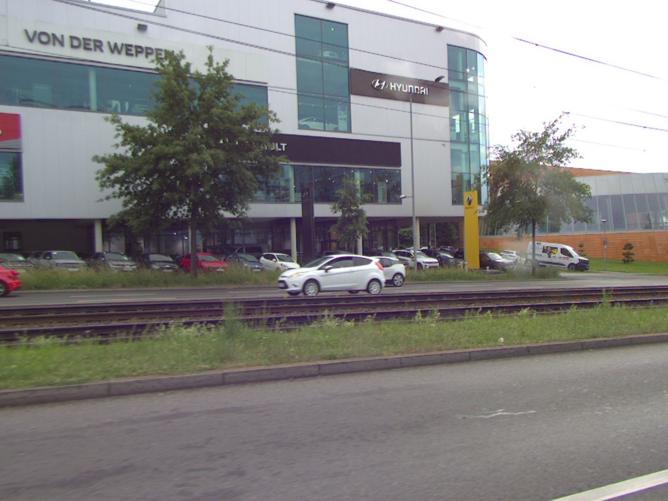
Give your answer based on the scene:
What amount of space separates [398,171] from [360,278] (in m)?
26.5

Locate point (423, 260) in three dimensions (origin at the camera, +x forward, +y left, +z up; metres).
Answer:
(31.95, -5.86, -0.62)

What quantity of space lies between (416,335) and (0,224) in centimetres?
4356

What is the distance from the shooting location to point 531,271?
1369 inches

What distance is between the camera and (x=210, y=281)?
2369 centimetres

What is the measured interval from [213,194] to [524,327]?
1835 centimetres

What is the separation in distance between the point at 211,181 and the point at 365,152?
17365 millimetres

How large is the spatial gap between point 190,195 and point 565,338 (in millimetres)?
18139

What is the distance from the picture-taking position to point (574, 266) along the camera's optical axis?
45.6m

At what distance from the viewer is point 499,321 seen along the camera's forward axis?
860 cm

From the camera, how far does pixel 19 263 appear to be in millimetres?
18029

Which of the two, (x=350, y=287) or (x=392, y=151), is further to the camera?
(x=392, y=151)

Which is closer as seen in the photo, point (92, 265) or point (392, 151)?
point (92, 265)

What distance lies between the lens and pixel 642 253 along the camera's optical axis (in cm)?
6050

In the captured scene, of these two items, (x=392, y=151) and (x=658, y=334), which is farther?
(x=392, y=151)

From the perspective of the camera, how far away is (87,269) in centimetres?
2224

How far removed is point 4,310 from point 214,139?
54.1ft

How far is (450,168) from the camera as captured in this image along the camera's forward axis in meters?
45.1

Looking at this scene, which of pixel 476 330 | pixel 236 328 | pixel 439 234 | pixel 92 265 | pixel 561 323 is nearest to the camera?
pixel 236 328

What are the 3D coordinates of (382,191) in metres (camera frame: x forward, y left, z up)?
(51.72, -5.16, 6.04)

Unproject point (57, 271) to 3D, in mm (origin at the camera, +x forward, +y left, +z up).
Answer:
(21752, 12550, -921)

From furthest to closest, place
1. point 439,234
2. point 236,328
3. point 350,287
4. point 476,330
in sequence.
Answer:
point 439,234, point 350,287, point 476,330, point 236,328

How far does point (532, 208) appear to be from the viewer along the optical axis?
33.1m
